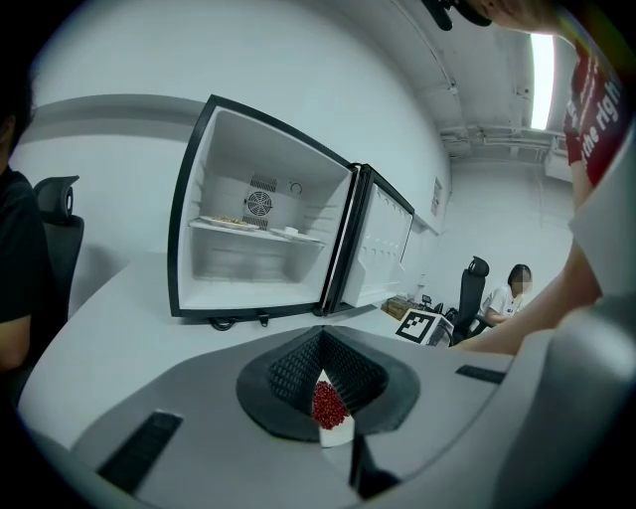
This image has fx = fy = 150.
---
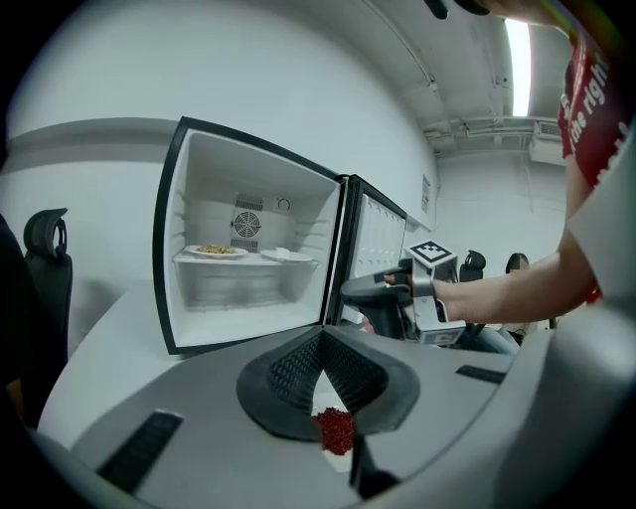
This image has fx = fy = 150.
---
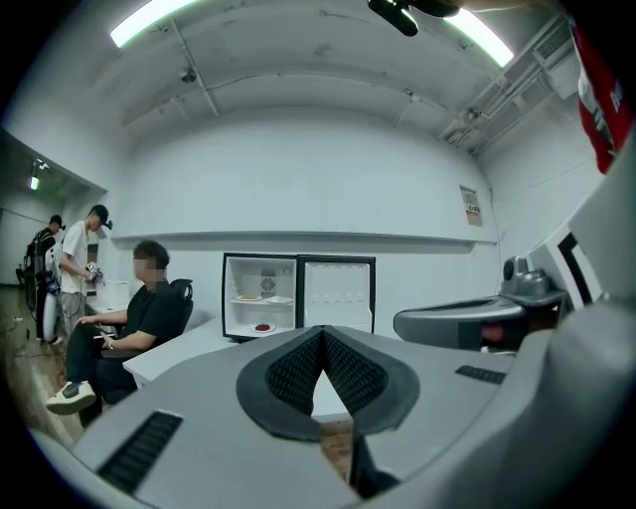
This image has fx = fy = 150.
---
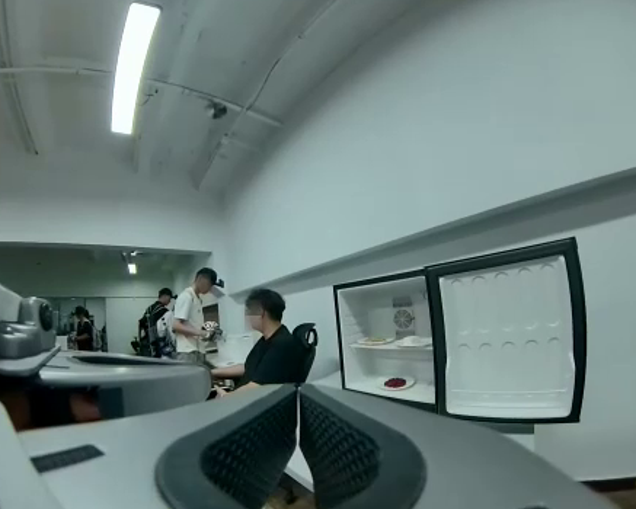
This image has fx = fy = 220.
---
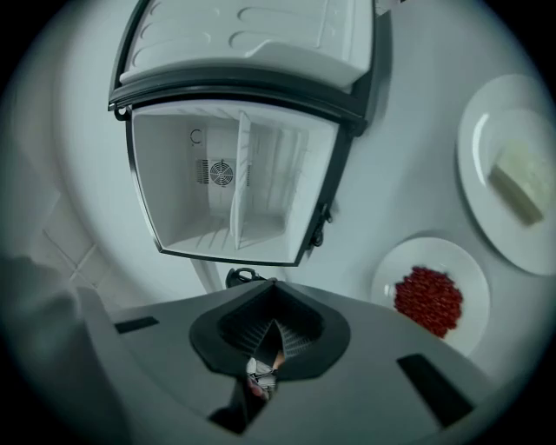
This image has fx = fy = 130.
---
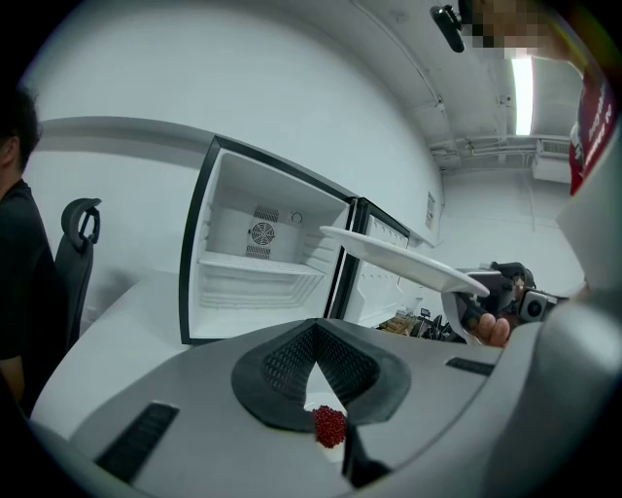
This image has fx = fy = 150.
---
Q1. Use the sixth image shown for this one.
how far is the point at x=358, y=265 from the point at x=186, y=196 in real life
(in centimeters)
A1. 85.9cm

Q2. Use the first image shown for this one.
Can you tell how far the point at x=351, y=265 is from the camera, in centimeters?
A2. 43.6cm

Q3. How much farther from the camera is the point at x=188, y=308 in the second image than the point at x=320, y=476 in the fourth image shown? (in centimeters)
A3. 25.0cm

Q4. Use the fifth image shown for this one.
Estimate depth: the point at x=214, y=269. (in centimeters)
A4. 133.6cm

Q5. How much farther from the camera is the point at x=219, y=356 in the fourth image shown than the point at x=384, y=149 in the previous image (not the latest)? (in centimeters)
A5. 157.3cm

